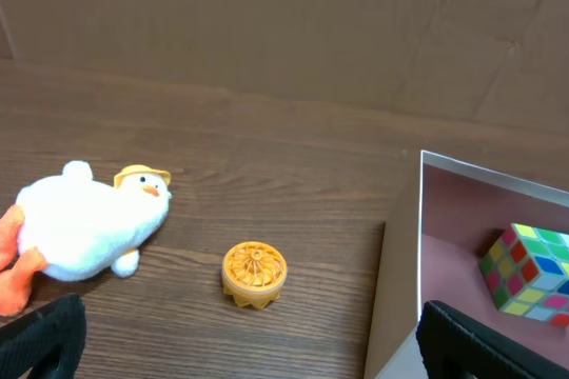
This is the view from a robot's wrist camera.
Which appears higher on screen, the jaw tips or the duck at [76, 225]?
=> the duck at [76, 225]
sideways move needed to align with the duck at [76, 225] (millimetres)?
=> left 122 millimetres
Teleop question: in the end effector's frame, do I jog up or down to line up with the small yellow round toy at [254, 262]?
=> down
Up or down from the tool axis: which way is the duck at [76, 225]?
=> down
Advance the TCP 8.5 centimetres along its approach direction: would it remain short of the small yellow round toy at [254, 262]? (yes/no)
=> yes
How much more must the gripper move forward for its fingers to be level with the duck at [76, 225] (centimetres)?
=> 12.9 centimetres
